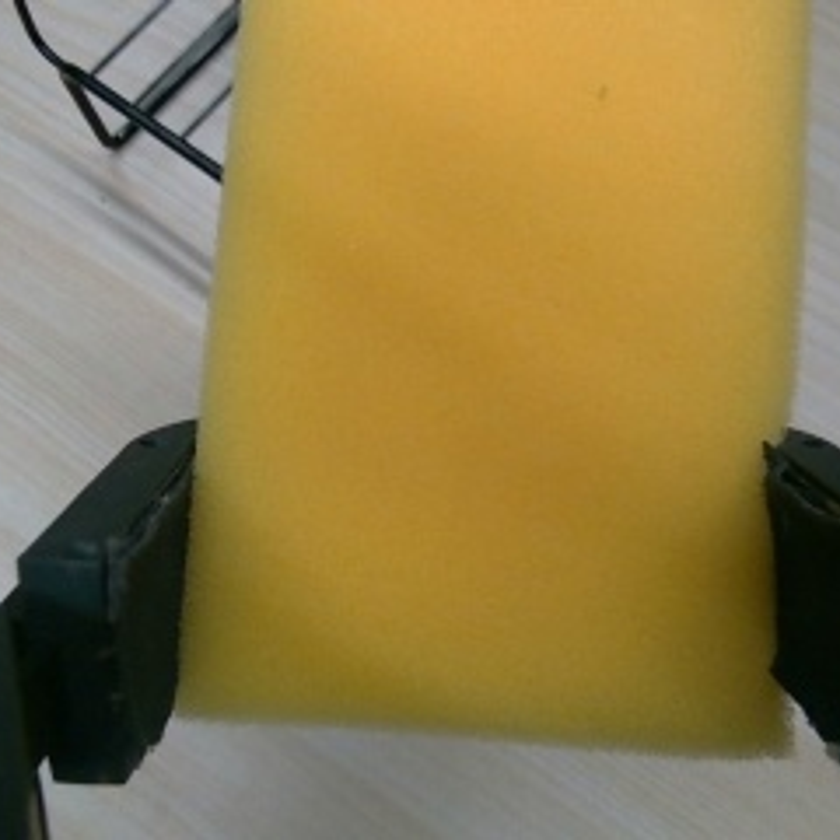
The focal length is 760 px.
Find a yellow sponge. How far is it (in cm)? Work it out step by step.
Position in the image: (502, 358)
Edges: (209, 358), (790, 378)
Apparent size = √((790 − 209)² + (378 − 358)²) = 581 px
Physical size ≈ 6.8 cm
Distance from the camera = focal length × physical size ÷ apparent size = 760 × 6.8 ÷ 581 = 8.9 cm
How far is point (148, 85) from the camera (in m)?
0.265
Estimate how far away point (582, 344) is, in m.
0.087
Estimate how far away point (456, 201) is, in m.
0.088
